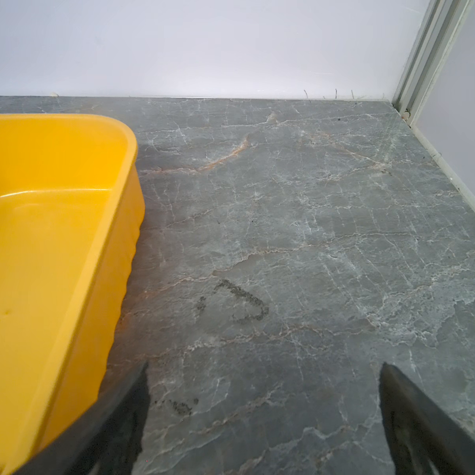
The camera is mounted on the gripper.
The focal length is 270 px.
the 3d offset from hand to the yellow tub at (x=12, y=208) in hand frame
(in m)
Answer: Left: 0.207 m, up: 0.001 m, forward: 0.145 m.
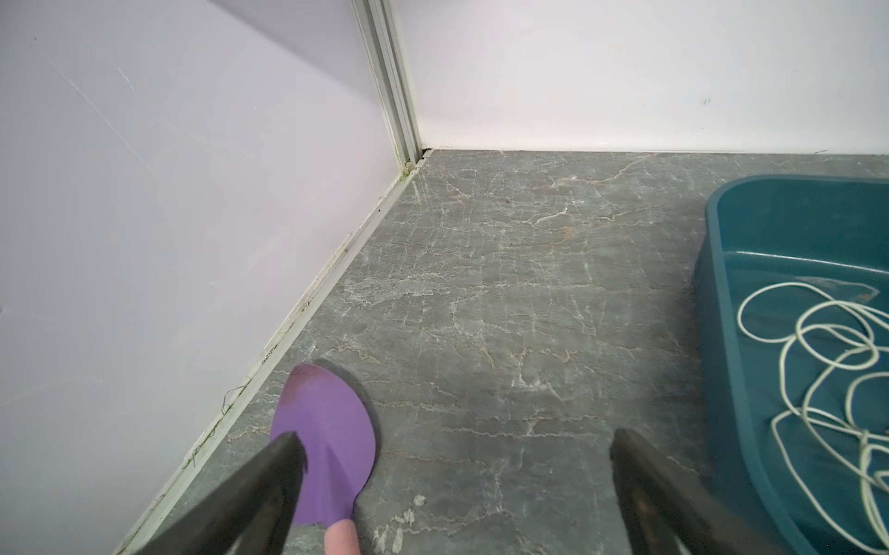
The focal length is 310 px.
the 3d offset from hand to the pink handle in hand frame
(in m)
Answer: Left: 0.059 m, down: 0.111 m, forward: 0.032 m.
